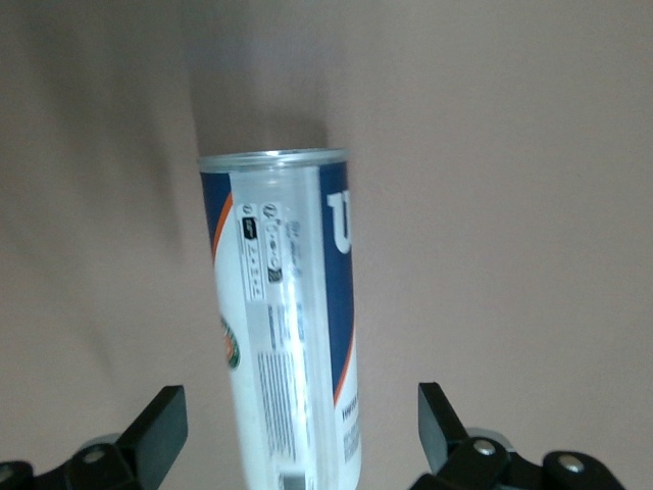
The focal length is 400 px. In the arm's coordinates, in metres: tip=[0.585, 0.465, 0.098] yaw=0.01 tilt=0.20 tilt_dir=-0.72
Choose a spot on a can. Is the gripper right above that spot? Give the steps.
Can: at (278, 204)
Where the gripper would land: (298, 367)
Gap right in the image: about -0.006 m
Gap up in the image: about 0.075 m
Image right, in the arm's axes = (cos(yaw), sin(yaw)) = (cos(0.01), sin(0.01)) = (1.000, 0.010)
Image up, in the arm's axes = (-sin(yaw), cos(yaw)) = (-0.010, 1.000)
Move = gap right * image right + gap up * image up = -0.006 * (1.000, 0.010) + 0.075 * (-0.010, 1.000) = (-0.007, 0.075) m
Goal = tip + move = (0.585, 0.465) + (-0.007, 0.075) = (0.578, 0.540) m
Length of the move = sqrt((-0.007)^2 + 0.075^2) = 0.075 m
Lined up (within 0.02 m)? 0.075 >= 0.02, so no
